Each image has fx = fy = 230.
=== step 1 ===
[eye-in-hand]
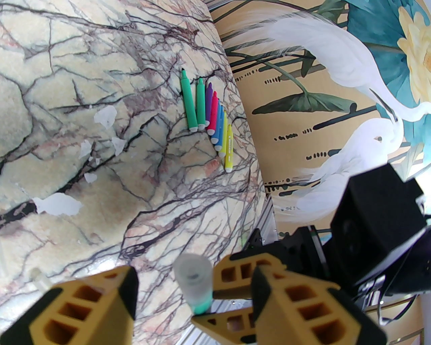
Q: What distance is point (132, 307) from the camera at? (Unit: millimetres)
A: 78
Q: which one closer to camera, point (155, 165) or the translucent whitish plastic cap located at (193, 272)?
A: translucent whitish plastic cap located at (193, 272)
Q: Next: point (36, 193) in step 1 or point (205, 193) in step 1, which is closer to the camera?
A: point (36, 193) in step 1
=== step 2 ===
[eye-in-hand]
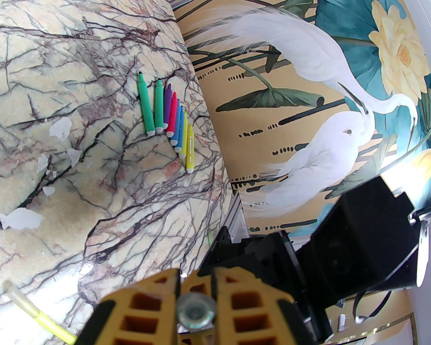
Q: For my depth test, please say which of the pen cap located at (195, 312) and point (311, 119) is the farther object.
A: point (311, 119)
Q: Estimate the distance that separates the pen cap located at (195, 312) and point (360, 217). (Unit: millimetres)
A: 68
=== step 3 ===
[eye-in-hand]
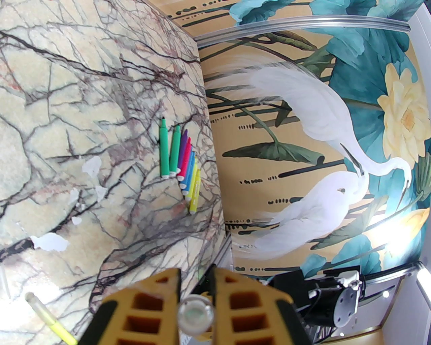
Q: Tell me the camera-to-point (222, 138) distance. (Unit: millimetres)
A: 787
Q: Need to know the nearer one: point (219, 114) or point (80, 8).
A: point (80, 8)
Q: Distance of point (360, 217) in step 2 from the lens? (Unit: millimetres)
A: 64
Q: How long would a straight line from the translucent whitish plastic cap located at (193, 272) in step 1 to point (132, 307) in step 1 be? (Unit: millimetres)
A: 34
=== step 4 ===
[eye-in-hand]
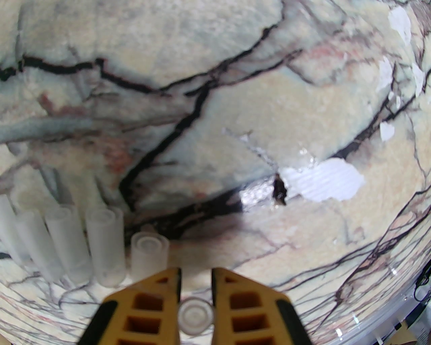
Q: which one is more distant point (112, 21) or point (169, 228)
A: point (169, 228)
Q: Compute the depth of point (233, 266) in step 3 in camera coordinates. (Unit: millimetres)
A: 837
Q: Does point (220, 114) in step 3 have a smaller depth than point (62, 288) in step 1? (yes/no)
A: No
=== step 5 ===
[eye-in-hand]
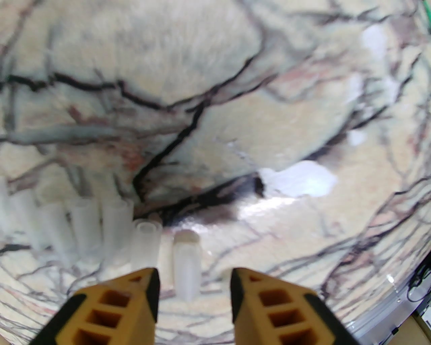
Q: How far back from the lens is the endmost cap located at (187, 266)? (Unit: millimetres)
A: 122
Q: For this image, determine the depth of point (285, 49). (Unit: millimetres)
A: 94
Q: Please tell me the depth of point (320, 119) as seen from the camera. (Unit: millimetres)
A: 104
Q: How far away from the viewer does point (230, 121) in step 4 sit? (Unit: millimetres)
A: 77
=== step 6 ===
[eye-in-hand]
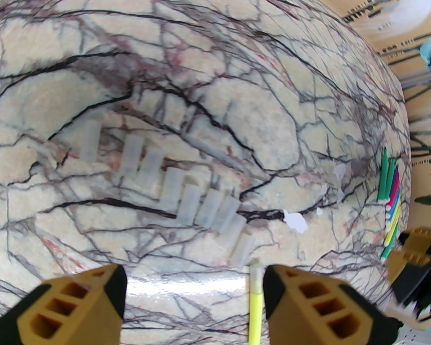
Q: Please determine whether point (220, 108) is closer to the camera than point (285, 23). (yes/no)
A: Yes
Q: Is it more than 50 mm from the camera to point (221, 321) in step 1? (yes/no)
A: Yes
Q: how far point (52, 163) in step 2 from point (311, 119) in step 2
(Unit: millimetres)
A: 694
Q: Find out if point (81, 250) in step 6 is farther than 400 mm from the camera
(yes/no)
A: No
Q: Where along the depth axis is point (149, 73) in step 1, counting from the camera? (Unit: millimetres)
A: 316
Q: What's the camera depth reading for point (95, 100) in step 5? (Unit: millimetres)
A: 95
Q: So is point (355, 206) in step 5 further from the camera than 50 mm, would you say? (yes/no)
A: Yes
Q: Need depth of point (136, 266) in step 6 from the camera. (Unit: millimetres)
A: 187
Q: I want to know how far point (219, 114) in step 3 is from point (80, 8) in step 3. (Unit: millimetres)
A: 603
